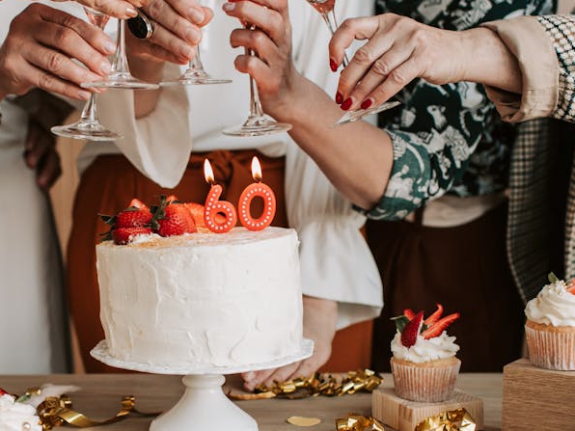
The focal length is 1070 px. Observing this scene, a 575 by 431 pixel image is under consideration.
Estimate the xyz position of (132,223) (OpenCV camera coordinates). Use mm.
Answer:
(-216, 11, 1481)

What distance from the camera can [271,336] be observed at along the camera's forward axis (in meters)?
1.44

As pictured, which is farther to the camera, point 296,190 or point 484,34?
point 296,190

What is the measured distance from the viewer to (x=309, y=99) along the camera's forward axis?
68.9 inches

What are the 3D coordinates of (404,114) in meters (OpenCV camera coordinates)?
(0.22, -0.19, 2.00)

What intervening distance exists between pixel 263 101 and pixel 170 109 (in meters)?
0.23

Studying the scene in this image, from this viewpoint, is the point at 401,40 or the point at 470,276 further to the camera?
the point at 470,276

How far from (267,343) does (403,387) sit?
7.9 inches

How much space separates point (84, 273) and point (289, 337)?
839 millimetres

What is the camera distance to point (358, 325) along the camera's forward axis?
85.6 inches

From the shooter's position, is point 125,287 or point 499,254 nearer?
point 125,287

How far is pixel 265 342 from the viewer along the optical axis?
1434mm

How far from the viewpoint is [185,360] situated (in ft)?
4.64

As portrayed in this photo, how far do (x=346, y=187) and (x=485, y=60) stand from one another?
426 millimetres

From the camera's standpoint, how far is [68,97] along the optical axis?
1.59 meters

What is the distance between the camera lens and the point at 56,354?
7.74 feet

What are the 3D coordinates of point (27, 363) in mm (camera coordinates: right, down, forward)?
(-565, 323, 2298)

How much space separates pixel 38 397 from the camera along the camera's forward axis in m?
1.58

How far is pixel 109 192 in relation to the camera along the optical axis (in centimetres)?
213

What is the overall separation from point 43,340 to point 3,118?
496mm

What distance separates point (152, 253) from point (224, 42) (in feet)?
2.59
